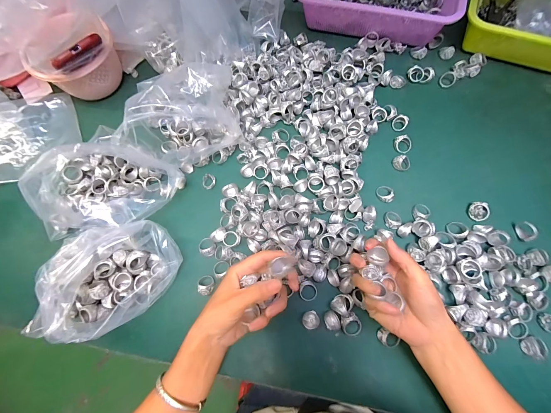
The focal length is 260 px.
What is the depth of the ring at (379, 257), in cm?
31.0
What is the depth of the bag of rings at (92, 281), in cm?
35.0
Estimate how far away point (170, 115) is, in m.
0.433
